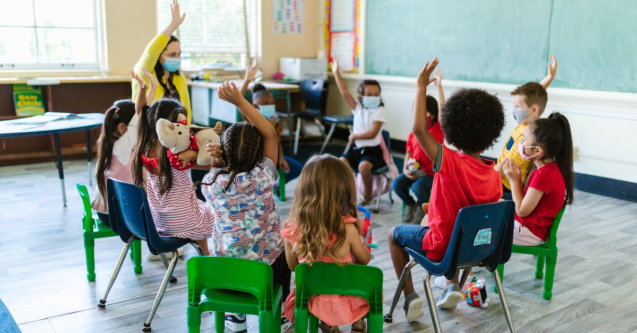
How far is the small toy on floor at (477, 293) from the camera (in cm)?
247.7
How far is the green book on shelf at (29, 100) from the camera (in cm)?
535.9
